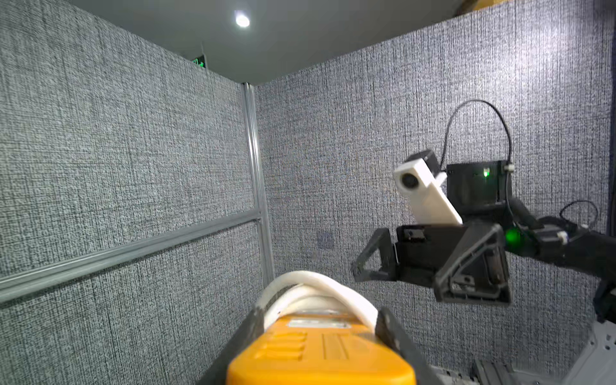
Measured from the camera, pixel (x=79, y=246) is 417 millimetres away.
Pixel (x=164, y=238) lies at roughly 536 millimetres from the camera.
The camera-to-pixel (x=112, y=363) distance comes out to 463 millimetres.
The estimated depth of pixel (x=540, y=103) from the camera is 536 millimetres.
